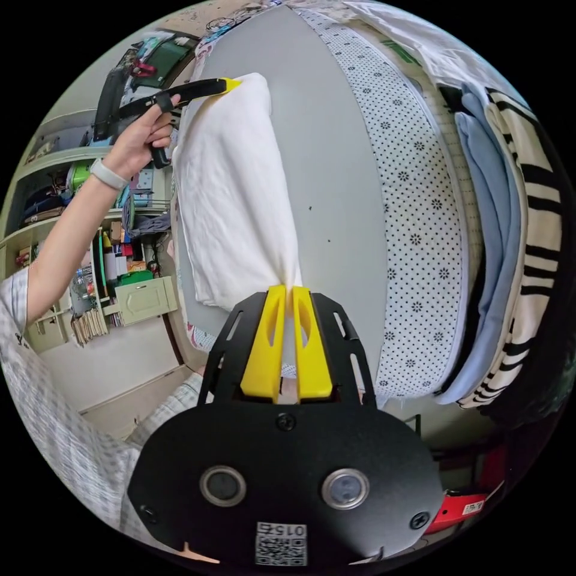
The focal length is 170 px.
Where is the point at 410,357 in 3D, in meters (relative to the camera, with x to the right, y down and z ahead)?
(0.120, 0.063, 0.131)

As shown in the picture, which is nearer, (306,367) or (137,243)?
(306,367)

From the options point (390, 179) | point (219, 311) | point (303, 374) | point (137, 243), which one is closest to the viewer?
point (303, 374)

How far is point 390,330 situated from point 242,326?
0.131 m

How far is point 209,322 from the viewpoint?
1.024ft

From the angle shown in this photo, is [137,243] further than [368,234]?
Yes

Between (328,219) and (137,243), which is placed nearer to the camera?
(328,219)

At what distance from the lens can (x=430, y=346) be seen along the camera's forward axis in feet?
0.391

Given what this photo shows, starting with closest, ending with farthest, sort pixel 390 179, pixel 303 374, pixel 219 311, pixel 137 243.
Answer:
pixel 303 374
pixel 390 179
pixel 219 311
pixel 137 243

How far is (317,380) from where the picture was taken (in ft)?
0.203

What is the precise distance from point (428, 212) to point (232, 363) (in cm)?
17.4

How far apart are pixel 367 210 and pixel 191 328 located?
0.416 m

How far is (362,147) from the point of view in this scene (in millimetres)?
112

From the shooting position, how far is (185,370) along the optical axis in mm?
1891

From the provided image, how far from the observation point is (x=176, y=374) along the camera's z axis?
5.896ft

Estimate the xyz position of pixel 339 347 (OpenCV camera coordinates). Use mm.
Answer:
(25, 26, 74)

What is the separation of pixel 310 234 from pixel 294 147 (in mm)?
103

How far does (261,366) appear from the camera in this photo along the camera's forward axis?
6.7 cm

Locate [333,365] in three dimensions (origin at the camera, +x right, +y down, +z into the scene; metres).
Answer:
(0.020, 0.031, 0.067)

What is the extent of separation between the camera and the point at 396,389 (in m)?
0.145

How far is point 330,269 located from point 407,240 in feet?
0.244

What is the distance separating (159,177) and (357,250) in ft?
7.027

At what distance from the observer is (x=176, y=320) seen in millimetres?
1743
